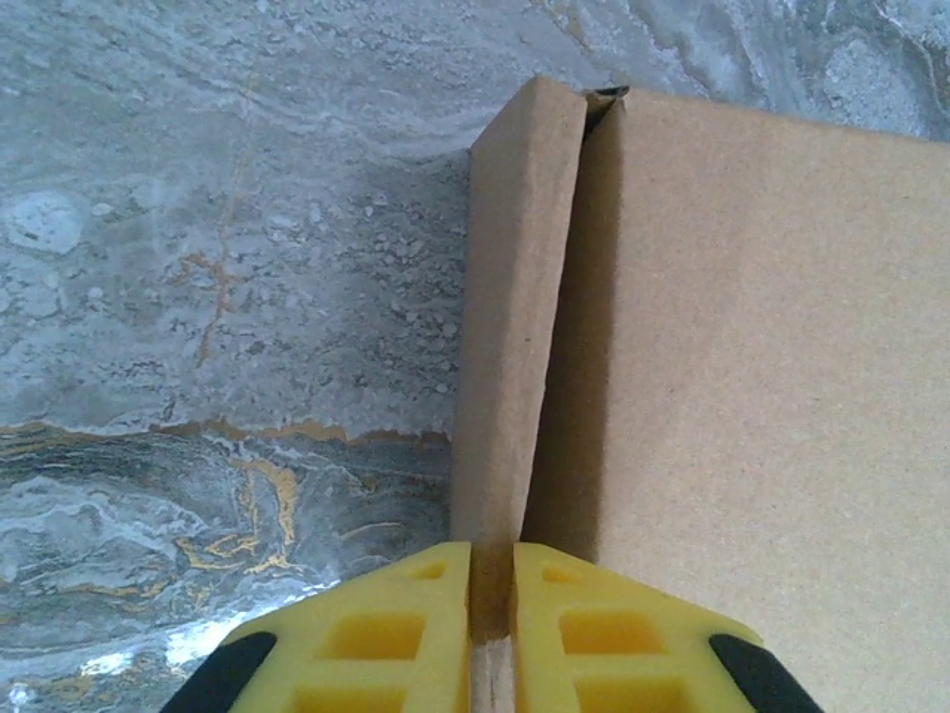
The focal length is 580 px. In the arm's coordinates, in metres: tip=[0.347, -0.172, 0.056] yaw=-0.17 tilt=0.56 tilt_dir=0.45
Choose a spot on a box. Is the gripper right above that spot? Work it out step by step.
Box: pixel (704, 389)
Where the gripper would land: (400, 488)
Offset right in the image ≈ 0.041 m
Offset up in the image ≈ 0.027 m
Image right, in the arm's axes = (cos(yaw), sin(yaw)) = (cos(-0.17), sin(-0.17)) = (0.986, -0.169)
Image up, in the arm's axes = (-sin(yaw), cos(yaw)) = (0.169, 0.986)
Move = offset right * image right + offset up * image up = 0.041 * (0.986, -0.169) + 0.027 * (0.169, 0.986) = (0.045, 0.020) m
Target = tip + move = (0.347, -0.172) + (0.045, 0.020) = (0.392, -0.152) m
Distance to move = sqrt(0.045^2 + 0.020^2) = 0.049 m
Lined up (within 0.02 m)? 0.049 >= 0.02, so no
